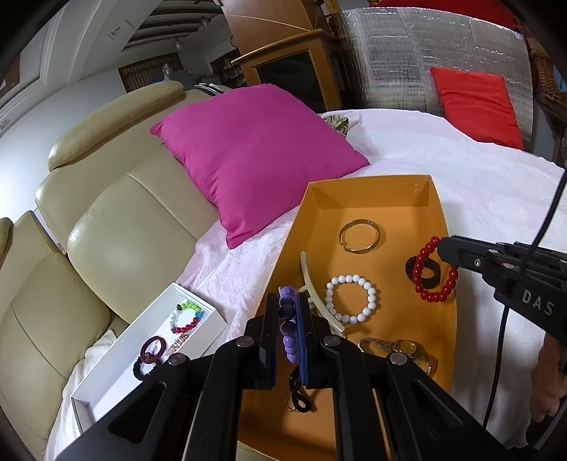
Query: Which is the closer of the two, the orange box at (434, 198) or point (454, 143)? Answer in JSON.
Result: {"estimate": "orange box at (434, 198)"}
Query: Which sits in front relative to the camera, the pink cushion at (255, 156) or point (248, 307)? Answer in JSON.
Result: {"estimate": "point (248, 307)"}
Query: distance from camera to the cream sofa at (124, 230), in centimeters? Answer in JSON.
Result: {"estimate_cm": 35.3}
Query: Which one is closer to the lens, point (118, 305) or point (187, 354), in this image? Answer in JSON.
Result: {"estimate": "point (187, 354)"}
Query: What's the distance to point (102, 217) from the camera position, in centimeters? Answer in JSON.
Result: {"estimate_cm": 33.5}
